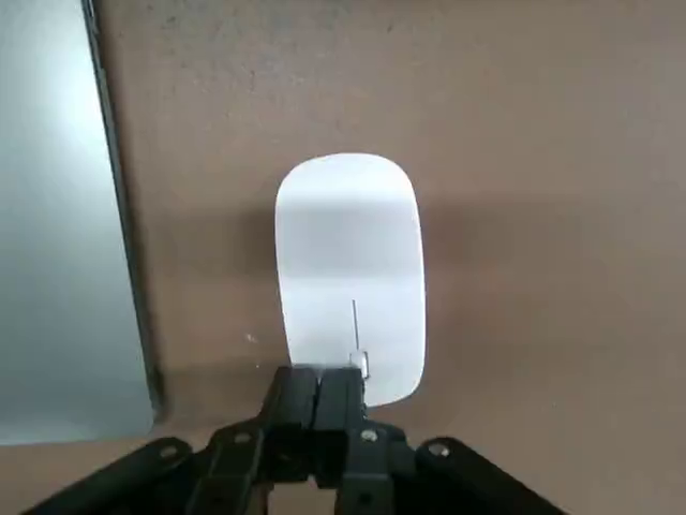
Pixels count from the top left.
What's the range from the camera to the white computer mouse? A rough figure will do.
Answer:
It's 0.17 m away.
